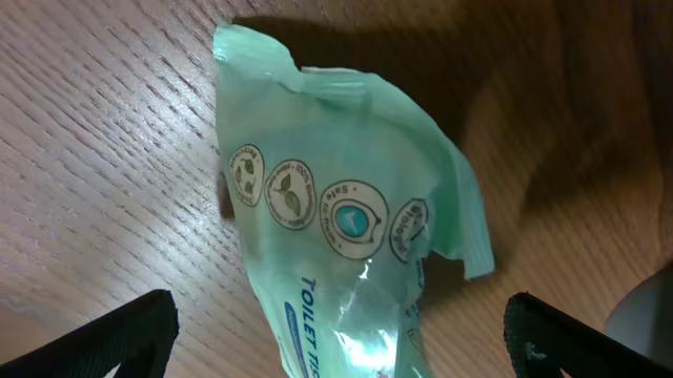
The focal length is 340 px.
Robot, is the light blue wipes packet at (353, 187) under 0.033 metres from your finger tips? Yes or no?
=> no
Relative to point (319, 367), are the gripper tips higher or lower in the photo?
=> higher
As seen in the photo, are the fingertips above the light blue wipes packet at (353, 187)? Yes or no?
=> no
